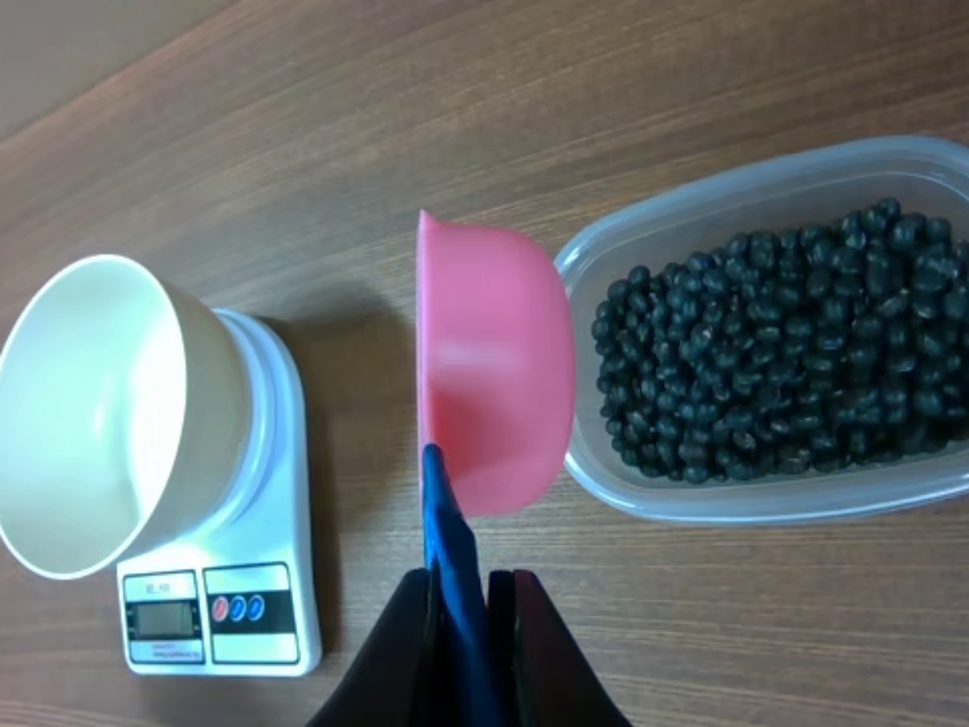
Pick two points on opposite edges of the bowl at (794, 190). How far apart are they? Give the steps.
True size ≈ 12.2 cm
Opposite edges: (772, 160), (843, 515)
Size in pixels = sqrt((843 - 772)^2 + (515 - 160)^2) = 362 px
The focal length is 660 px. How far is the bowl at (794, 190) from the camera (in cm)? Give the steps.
Depth = focal length * true size / size in pixels = 660 * 12.2 / 362 = 22.2 cm
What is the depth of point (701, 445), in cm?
25.0
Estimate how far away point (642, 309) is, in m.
0.272
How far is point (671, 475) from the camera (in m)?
0.257
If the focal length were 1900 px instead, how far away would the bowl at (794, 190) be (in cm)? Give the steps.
Depth = focal length * true size / size in pixels = 1900 * 12.2 / 362 = 64.0 cm
